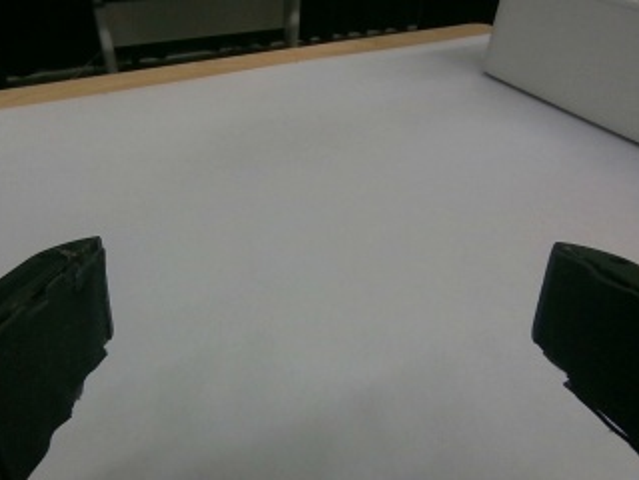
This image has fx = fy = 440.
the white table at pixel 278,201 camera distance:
27.5cm
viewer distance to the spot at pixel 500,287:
23.7cm
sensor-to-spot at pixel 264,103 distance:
38.3cm
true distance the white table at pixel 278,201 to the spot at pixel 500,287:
13.6cm
